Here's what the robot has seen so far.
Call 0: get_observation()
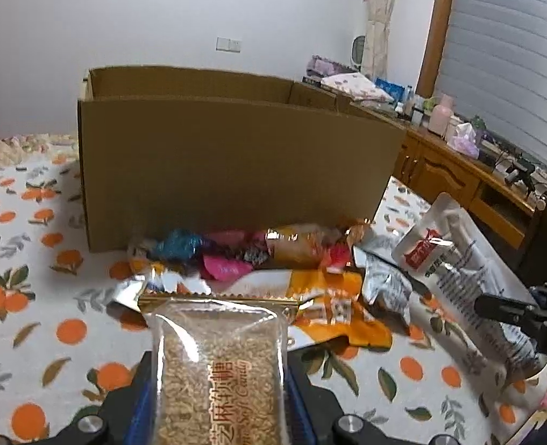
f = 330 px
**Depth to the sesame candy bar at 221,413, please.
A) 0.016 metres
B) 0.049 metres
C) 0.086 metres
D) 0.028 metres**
C

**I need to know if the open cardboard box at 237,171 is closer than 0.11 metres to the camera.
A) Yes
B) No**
B

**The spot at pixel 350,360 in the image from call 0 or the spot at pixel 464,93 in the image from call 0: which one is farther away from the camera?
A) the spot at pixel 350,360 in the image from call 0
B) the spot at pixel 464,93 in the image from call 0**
B

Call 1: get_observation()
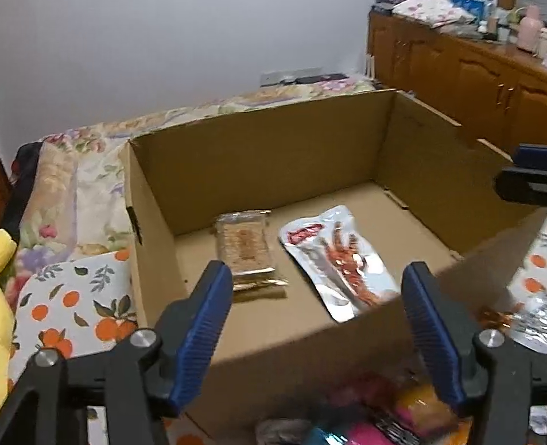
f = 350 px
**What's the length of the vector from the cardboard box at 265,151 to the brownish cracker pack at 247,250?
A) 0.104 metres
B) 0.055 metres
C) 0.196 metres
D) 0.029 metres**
A

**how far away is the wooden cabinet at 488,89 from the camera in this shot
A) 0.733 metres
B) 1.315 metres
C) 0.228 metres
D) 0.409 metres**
B

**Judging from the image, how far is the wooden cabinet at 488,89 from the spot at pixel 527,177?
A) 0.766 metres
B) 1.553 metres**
B

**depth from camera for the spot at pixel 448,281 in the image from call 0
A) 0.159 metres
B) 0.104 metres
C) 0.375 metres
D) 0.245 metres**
D

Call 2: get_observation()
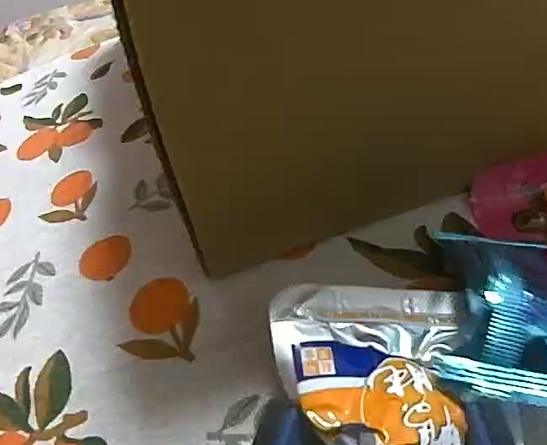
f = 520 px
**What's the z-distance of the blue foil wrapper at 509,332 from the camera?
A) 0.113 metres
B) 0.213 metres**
A

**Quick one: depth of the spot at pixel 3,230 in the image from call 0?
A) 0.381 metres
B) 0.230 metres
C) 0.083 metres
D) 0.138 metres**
B

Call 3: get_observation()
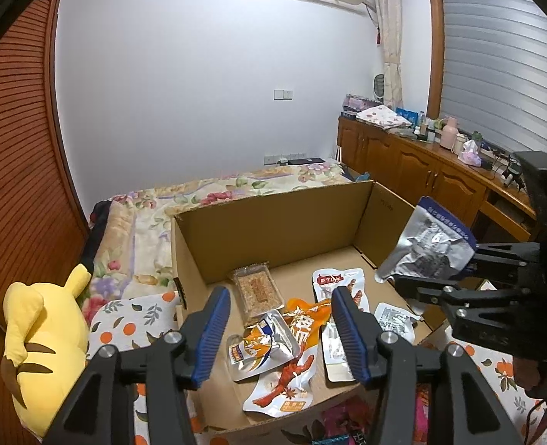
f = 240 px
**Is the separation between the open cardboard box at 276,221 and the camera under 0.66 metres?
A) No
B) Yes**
B

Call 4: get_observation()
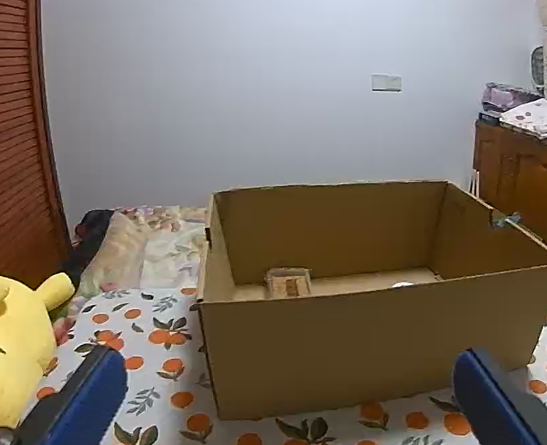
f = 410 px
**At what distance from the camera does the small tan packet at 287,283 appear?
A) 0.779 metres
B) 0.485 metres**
B

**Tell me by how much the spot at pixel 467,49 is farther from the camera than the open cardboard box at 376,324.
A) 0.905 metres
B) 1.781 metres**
B

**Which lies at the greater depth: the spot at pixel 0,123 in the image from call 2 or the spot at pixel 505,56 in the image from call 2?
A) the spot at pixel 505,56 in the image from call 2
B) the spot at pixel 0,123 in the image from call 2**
B

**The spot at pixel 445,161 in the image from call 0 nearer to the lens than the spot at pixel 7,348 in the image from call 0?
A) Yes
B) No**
B

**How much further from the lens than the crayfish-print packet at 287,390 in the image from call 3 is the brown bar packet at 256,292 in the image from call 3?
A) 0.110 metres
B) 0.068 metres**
A

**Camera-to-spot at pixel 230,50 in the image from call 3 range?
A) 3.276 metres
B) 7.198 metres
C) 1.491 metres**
C

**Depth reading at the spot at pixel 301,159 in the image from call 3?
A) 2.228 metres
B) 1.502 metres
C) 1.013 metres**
A

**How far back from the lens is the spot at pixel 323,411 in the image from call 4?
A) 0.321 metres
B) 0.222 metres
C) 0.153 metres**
A

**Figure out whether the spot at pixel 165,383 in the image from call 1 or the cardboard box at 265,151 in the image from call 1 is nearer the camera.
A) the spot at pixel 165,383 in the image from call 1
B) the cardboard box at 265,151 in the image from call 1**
A

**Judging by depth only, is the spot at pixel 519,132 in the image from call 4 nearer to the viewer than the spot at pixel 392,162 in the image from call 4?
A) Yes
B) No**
A

